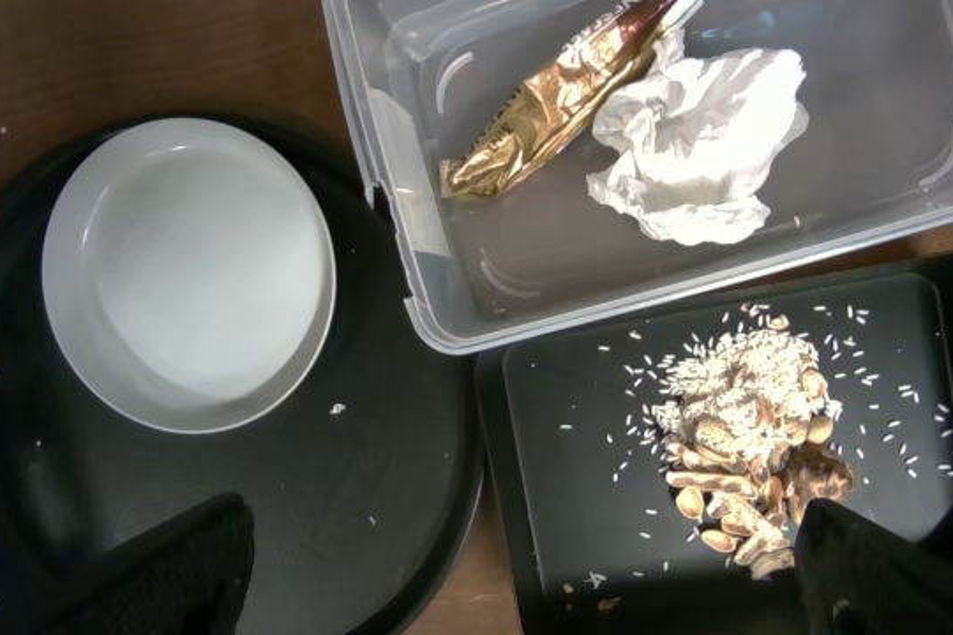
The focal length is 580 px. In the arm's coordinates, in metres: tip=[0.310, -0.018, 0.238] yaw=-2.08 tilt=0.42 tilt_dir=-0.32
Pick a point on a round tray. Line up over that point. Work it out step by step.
Round tray: at (355, 478)
Going straight down, the gripper lands at: (558, 370)
Offset right in the picture ≈ -0.125 m
Offset up in the picture ≈ -0.070 m
Picture right, in the arm's axes = (cos(yaw), sin(yaw)) = (cos(-2.08), sin(-2.08)) = (-0.487, -0.873)
Picture up, in the arm's axes = (-sin(yaw), cos(yaw)) = (0.873, -0.487)
Move = offset right × picture right + offset up × picture up = -0.125 × (-0.487, -0.873) + (-0.070) × (0.873, -0.487) = (0.000, 0.143) m
Goal = tip + move = (0.310, -0.018) + (0.000, 0.143) = (0.310, 0.125) m
Length of the move = √(0.000² + 0.143²) = 0.143 m
Already lined up (within 0.02 m)? 0.143 ≥ 0.02, so no
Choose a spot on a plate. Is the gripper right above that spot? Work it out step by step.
Plate: at (191, 253)
Going straight down, the gripper lands at: (558, 370)
Offset right in the picture ≈ -0.228 m
Offset up in the picture ≈ 0.071 m
Picture right, in the arm's axes = (cos(yaw), sin(yaw)) = (cos(-2.08), sin(-2.08)) = (-0.487, -0.873)
Picture up, in the arm's axes = (-sin(yaw), cos(yaw)) = (0.873, -0.487)
Move = offset right × picture right + offset up × picture up = -0.228 × (-0.487, -0.873) + 0.071 × (0.873, -0.487) = (0.173, 0.164) m
Goal = tip + move = (0.310, -0.018) + (0.173, 0.164) = (0.483, 0.146) m
Length of the move = √(0.173² + 0.164²) = 0.238 m
Lined up (within 0.02 m)? 0.238 ≥ 0.02, so no
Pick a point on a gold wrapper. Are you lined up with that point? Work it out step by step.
Gold wrapper: at (606, 59)
Going straight down, the gripper lands at: (558, 370)
Offset right in the picture ≈ 0.025 m
Offset up in the picture ≈ 0.168 m
Picture right, in the arm's axes = (cos(yaw), sin(yaw)) = (cos(-2.08), sin(-2.08)) = (-0.487, -0.873)
Picture up, in the arm's axes = (-sin(yaw), cos(yaw)) = (0.873, -0.487)
Move = offset right × picture right + offset up × picture up = 0.025 × (-0.487, -0.873) + 0.168 × (0.873, -0.487) = (0.134, -0.104) m
Goal = tip + move = (0.310, -0.018) + (0.134, -0.104) = (0.444, -0.122) m
Length of the move = √(0.134² + (-0.104)²) = 0.170 m
Lined up (within 0.02 m)? 0.170 ≥ 0.02, so no
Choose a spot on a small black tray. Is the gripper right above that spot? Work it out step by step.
Small black tray: at (936, 337)
Going straight down, the gripper lands at: (558, 370)
Offset right in the picture ≈ 0.211 m
Offset up in the picture ≈ 0.020 m
Picture right, in the arm's axes = (cos(yaw), sin(yaw)) = (cos(-2.08), sin(-2.08)) = (-0.487, -0.873)
Picture up, in the arm's axes = (-sin(yaw), cos(yaw)) = (0.873, -0.487)
Move = offset right × picture right + offset up × picture up = 0.211 × (-0.487, -0.873) + 0.020 × (0.873, -0.487) = (-0.085, -0.194) m
Goal = tip + move = (0.310, -0.018) + (-0.085, -0.194) = (0.225, -0.212) m
Length of the move = √((-0.085)² + (-0.194)²) = 0.212 m
Lined up (within 0.02 m)? 0.212 ≥ 0.02, so no
